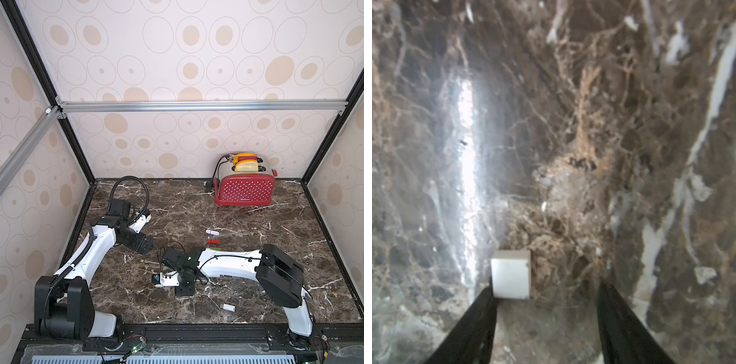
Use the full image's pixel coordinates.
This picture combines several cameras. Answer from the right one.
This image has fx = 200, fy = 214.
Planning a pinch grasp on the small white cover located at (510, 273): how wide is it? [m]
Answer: About 0.018 m across.
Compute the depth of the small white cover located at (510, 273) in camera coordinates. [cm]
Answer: Maybe 9.3 cm.
